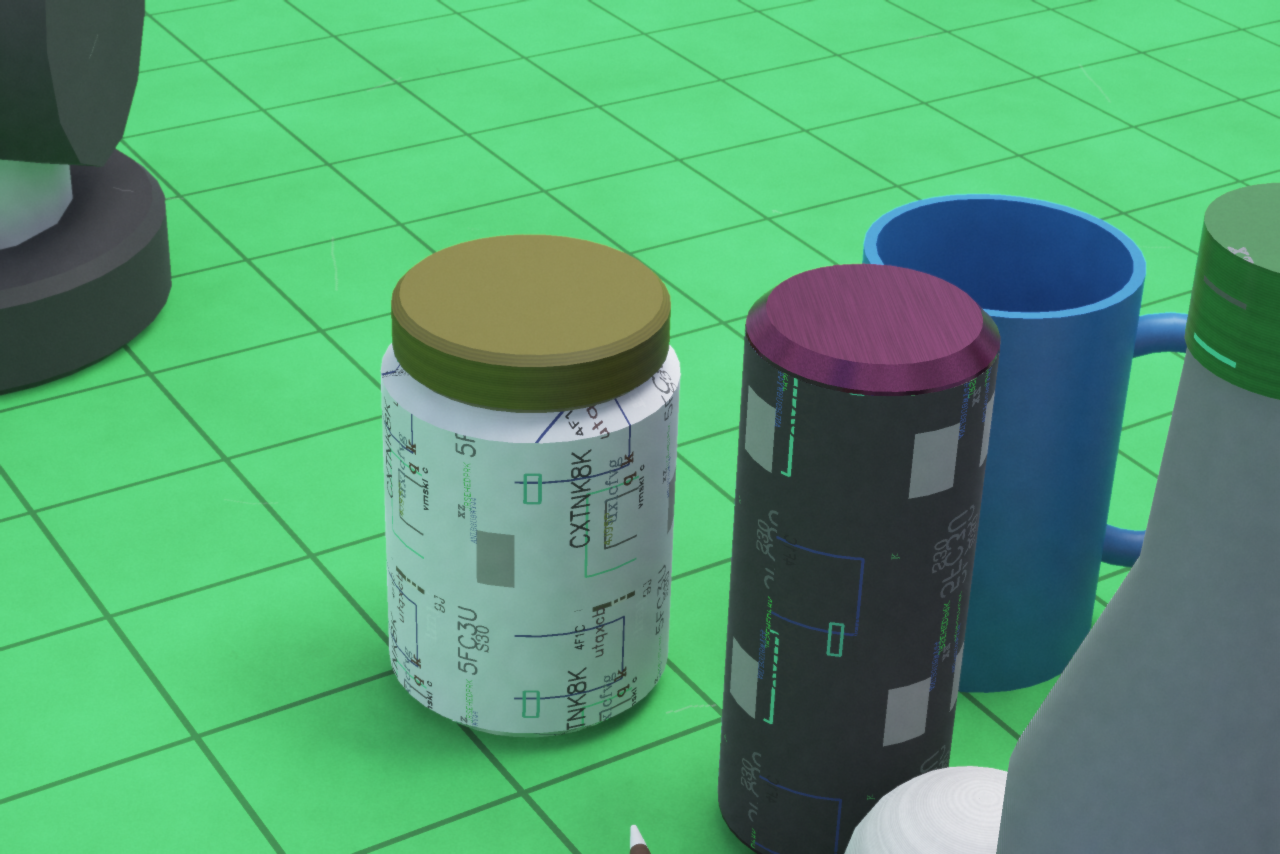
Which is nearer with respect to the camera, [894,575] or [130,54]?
[894,575]

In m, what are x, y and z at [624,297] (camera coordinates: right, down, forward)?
(-0.004, -0.030, 0.542)

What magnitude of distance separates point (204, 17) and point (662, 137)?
0.738 ft

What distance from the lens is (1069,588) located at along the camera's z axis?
587mm

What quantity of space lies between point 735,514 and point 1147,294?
0.329 meters

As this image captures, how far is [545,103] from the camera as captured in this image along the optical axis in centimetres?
91.9

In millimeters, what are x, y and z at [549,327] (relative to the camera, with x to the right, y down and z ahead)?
(-21, -23, 528)

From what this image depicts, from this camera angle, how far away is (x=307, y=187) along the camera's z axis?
0.845 meters

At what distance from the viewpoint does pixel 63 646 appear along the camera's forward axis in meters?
0.599

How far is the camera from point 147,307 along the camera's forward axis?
739 millimetres

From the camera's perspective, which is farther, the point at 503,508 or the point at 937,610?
the point at 503,508

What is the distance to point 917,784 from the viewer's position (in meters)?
0.479

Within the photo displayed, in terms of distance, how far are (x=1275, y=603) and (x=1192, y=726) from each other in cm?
2.1

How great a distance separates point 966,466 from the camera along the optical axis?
1.579 feet

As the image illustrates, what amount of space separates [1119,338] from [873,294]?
3.64 inches

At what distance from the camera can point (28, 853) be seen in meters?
0.531

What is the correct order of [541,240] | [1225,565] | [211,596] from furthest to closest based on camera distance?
[211,596] > [541,240] > [1225,565]
